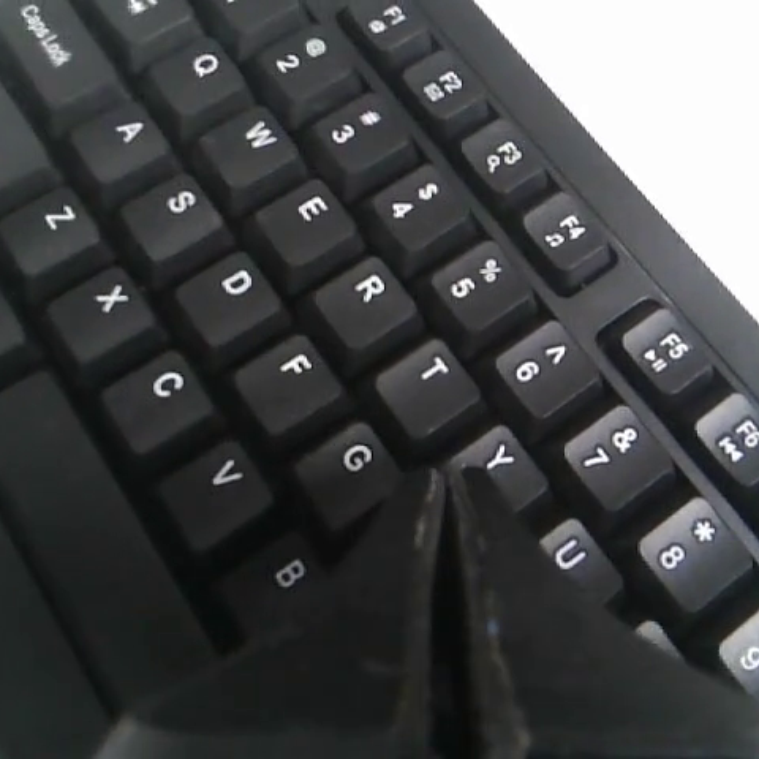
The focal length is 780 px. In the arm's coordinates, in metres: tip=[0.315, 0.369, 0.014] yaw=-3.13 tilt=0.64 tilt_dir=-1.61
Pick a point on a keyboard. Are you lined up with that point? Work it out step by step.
Keyboard: pixel (272, 256)
Spot straight below the gripper: (442, 567)
Error right in the picture: about -0.031 m
Error up in the picture: about 0.053 m
Picture right, in the arm's axes = (cos(yaw), sin(yaw)) = (cos(-3.13), sin(-3.13)) = (-1.000, -0.012)
Picture up, in the arm's axes = (-sin(yaw), cos(yaw)) = (0.012, -1.000)
Move = error right * picture right + error up * picture up = -0.031 * (-1.000, -0.012) + 0.053 * (0.012, -1.000) = (0.032, -0.053) m
Goal = tip + move = (0.315, 0.369) + (0.032, -0.053) = (0.347, 0.316) m
Length of the move = sqrt(0.032^2 + (-0.053)^2) = 0.062 m
Lined up (within 0.02 m)? 0.062 >= 0.02, so no
